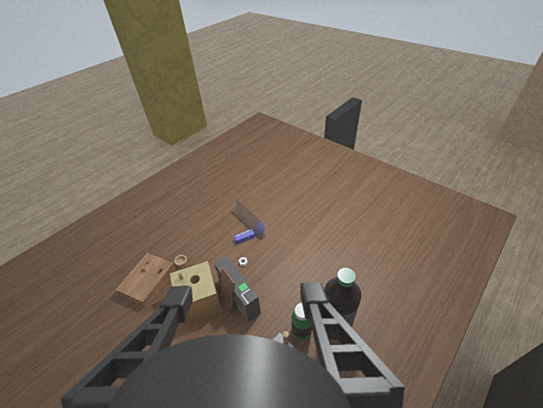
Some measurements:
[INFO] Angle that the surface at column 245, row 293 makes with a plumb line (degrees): 90
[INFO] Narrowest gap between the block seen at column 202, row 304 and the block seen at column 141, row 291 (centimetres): 4.6
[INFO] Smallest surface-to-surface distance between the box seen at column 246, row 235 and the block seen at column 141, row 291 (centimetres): 16.8
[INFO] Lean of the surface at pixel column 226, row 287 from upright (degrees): 13
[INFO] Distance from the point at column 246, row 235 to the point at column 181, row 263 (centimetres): 18.3
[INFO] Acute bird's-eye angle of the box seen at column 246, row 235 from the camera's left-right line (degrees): 25
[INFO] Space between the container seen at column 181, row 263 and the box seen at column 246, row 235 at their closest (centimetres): 13.5
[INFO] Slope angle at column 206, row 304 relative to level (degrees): 90
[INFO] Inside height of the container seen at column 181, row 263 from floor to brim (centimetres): 1.0
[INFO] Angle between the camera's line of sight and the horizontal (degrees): 45
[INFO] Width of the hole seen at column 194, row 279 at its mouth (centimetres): 2.2
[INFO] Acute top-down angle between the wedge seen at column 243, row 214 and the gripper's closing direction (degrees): 52
